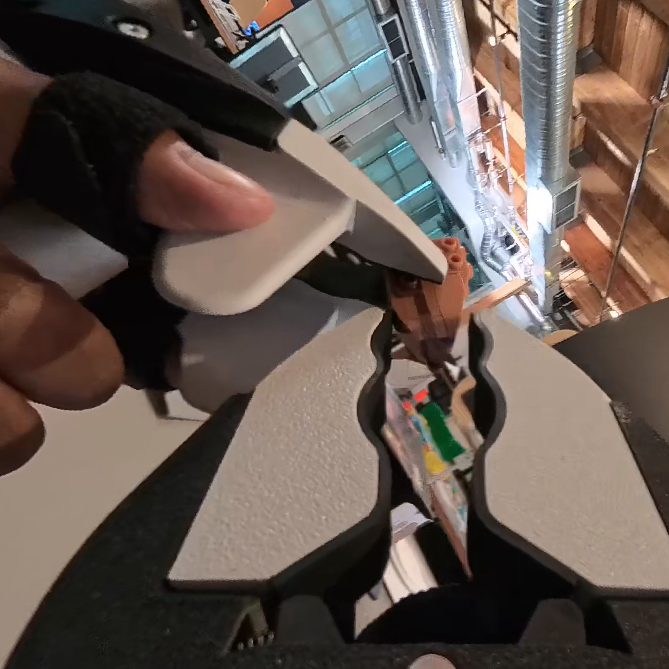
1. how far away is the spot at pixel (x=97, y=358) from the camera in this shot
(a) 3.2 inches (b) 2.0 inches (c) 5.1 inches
c
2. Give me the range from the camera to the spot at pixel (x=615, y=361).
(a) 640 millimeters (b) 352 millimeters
a
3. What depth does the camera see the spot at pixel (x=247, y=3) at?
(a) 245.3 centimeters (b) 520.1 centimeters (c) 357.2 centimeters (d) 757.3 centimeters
c
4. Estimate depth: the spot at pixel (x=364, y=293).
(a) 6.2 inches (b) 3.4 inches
a
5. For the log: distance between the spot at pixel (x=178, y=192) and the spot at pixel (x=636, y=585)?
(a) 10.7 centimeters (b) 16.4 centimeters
a
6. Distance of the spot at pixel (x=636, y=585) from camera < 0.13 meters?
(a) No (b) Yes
b
